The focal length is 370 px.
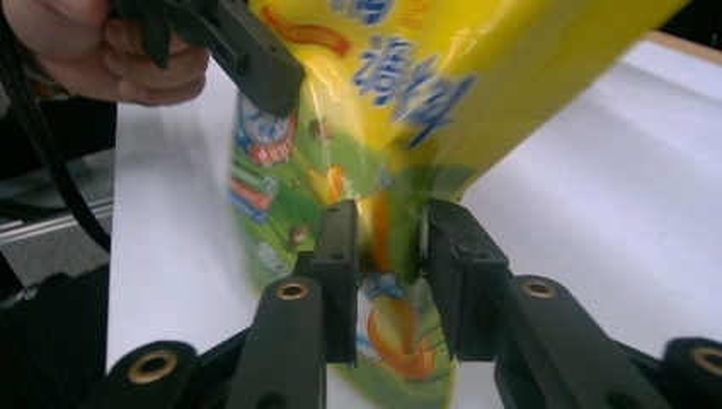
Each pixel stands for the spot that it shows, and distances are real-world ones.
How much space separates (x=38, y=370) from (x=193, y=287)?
0.158 meters

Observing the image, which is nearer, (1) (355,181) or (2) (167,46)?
(1) (355,181)

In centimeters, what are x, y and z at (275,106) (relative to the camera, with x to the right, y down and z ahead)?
(-3.0, -3.5, 13.2)

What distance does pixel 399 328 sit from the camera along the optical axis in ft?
0.322

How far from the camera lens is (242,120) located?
0.158m

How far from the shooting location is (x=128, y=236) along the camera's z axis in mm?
202

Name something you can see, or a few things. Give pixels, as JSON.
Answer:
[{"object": "pouch", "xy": [401, 109]}]

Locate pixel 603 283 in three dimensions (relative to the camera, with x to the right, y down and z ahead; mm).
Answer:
(116, 37, 174)

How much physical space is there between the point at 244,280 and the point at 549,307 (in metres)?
0.147

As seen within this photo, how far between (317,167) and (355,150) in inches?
0.75

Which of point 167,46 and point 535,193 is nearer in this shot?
point 167,46

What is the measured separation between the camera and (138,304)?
17.1 cm

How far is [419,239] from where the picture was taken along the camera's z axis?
100mm

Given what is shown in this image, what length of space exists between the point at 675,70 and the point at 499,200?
0.265 metres

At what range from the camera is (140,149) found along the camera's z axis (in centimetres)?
26.0

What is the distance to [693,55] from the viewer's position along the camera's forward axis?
35.9cm

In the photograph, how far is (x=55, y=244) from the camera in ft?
3.873

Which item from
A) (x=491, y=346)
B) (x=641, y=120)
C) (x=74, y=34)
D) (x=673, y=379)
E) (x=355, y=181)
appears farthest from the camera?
(x=641, y=120)
